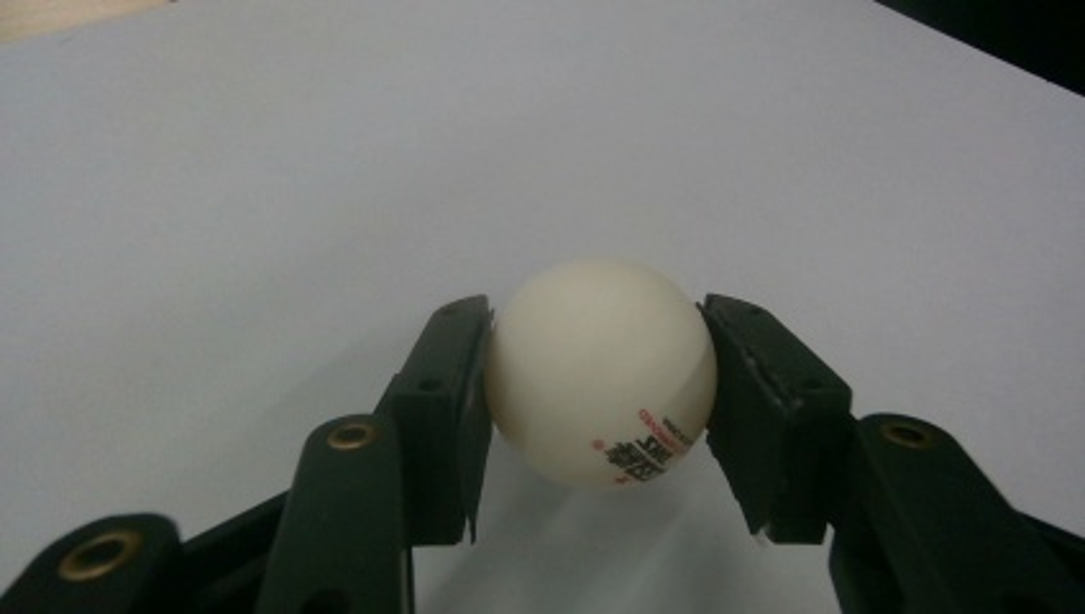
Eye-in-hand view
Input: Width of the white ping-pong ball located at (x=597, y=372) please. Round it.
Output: Somewhere near 3 cm.
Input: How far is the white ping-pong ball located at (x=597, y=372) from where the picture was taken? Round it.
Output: Roughly 7 cm.
